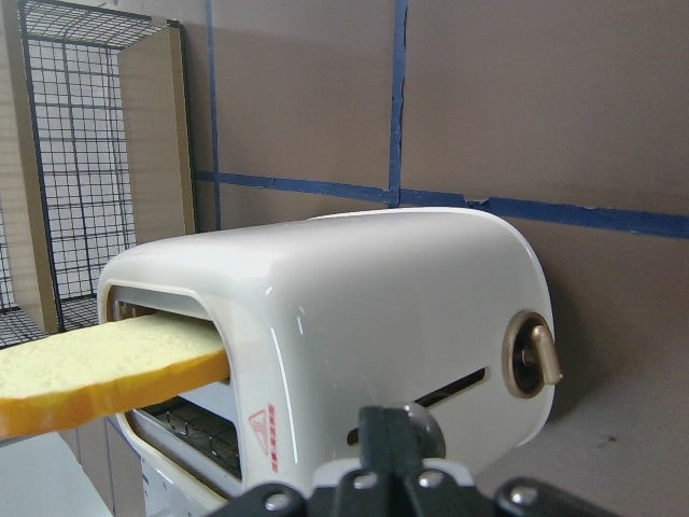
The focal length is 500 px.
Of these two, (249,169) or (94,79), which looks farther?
(94,79)

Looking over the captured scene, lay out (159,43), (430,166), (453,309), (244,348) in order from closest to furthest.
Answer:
(244,348)
(453,309)
(430,166)
(159,43)

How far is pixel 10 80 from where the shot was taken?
41.9cm

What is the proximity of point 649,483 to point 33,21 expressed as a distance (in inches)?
24.39

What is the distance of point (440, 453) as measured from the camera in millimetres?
157

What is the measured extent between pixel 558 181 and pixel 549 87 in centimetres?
4.6

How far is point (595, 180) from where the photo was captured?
23.7 cm

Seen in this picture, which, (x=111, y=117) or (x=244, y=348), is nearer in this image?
(x=244, y=348)

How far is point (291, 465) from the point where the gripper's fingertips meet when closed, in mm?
33

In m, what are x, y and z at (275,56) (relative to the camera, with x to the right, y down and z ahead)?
(-0.058, -0.164, 0.406)

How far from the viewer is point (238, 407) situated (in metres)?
0.190

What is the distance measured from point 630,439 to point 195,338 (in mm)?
212

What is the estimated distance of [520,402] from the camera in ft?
0.747

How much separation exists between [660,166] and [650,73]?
0.040 m

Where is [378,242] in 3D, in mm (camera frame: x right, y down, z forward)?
(13, -6, 203)

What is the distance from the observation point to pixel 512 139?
0.870 ft

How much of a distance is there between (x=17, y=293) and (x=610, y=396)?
56.5 cm

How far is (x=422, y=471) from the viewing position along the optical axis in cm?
11.6

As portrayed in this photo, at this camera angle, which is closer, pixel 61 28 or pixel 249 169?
pixel 249 169

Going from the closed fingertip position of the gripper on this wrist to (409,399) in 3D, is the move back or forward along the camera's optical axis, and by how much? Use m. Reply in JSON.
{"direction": "forward", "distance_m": 0.021}

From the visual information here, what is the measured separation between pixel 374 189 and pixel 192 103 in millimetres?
275

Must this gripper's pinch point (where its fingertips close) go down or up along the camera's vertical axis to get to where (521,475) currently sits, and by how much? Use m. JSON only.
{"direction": "down", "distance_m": 0.068}

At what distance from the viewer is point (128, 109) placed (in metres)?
0.599

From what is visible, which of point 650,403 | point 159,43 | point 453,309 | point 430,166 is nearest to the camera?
point 453,309

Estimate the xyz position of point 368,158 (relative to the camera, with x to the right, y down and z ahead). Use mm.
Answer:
(15, -69, 345)

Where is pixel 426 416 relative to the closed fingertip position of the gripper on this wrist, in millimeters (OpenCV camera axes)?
(14, -7, 1)

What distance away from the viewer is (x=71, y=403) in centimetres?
17.6
